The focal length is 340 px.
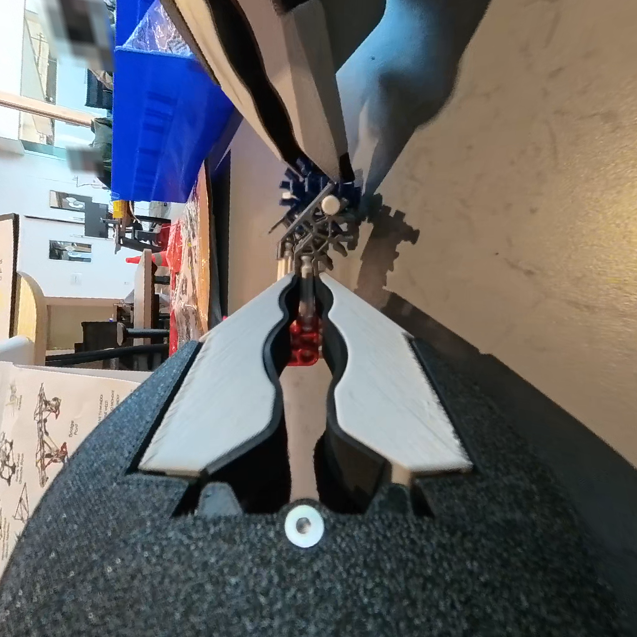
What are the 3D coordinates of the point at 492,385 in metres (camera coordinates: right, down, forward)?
(0.054, 0.020, 0.106)

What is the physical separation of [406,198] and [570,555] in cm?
12.0

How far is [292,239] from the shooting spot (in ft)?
0.45

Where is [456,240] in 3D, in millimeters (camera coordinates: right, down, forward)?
(48, -28, 117)

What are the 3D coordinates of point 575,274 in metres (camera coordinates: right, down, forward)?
(0.066, -0.012, 0.088)

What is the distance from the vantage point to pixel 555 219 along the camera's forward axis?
0.09 metres

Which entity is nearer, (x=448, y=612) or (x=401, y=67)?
(x=448, y=612)

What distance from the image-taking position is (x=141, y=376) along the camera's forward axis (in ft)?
0.81

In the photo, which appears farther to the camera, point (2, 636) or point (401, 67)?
point (401, 67)

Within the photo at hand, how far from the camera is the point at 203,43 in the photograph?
142 millimetres

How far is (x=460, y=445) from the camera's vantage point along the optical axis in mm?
68

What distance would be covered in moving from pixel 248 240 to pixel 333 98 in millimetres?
180

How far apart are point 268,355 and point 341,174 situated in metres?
0.09

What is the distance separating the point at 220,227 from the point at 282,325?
0.30 m

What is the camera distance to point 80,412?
7.68 inches

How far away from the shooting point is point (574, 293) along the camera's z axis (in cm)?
8.8

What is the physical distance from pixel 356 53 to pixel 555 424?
0.18m

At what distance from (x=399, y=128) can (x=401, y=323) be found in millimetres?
82

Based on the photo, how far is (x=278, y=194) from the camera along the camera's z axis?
23.8 cm

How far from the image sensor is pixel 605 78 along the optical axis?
0.08 m
